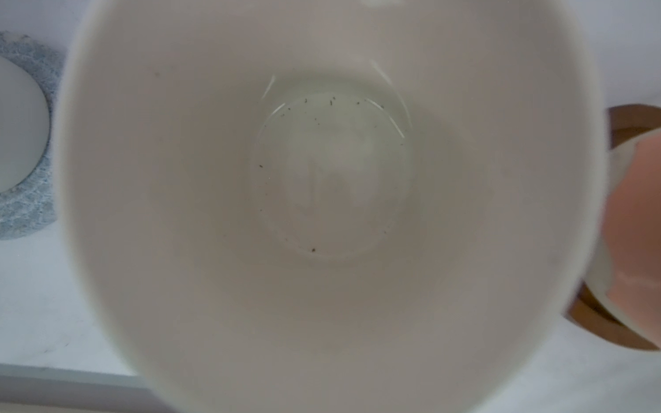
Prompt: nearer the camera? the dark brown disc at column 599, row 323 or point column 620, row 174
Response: Point column 620, row 174.

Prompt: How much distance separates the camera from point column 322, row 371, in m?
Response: 0.077m.

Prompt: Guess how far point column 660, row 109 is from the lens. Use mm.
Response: 145mm.

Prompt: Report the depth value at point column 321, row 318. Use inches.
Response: 3.9in.

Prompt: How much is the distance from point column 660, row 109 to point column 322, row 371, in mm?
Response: 195mm.

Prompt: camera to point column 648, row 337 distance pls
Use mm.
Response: 123mm.

